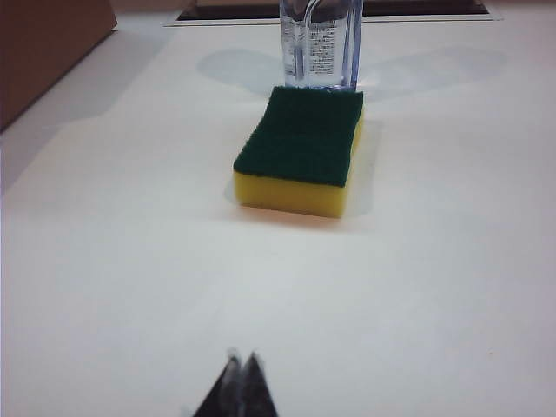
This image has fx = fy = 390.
Q: Scanning upward from the bottom edge of the image, which of the bottle located at (321,29) or the sponge do you hit first?
A: the sponge
Q: Which way must the camera pan, left or right, for the brown cardboard box located at (45,35) to arrive at the middle of the frame?
A: left
Q: With a dark bar growing down from the image's top, would the bottle located at (321,29) stay uncovered longer than the sponge?
A: no
